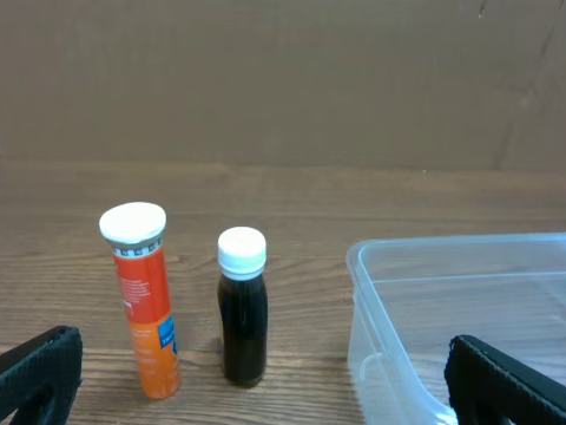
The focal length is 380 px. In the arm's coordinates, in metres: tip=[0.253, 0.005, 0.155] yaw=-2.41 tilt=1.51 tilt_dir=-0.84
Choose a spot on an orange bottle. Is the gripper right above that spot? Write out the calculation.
Orange bottle: pixel (132, 224)
Where the gripper would land: below the image
Gap right in the image ≈ -0.066 m
Gap up in the image ≈ 0.103 m
Image right, in the arm's axes = (cos(yaw), sin(yaw)) = (cos(-2.41), sin(-2.41)) = (-0.744, -0.668)
Image up, in the arm's axes = (-sin(yaw), cos(yaw)) = (0.668, -0.744)
Move = gap right × image right + gap up × image up = -0.066 × (-0.744, -0.668) + 0.103 × (0.668, -0.744) = (0.118, -0.033) m
Target = tip + move = (0.253, 0.005) + (0.118, -0.033) = (0.371, -0.028) m
Distance to move = √(0.118² + (-0.033)²) = 0.123 m
Lined up (within 0.02 m)? 0.123 ≥ 0.02, so no
